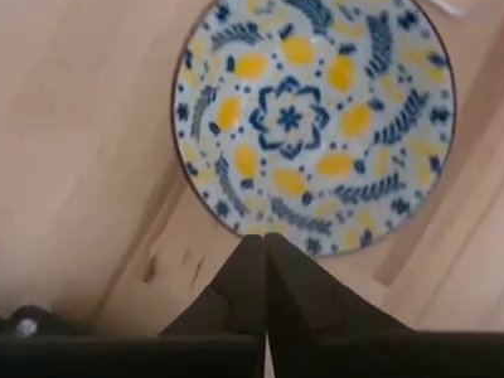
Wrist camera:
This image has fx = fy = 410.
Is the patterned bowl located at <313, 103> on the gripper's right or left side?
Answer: Right.
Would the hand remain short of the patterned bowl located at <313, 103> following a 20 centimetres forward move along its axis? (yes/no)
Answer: No.
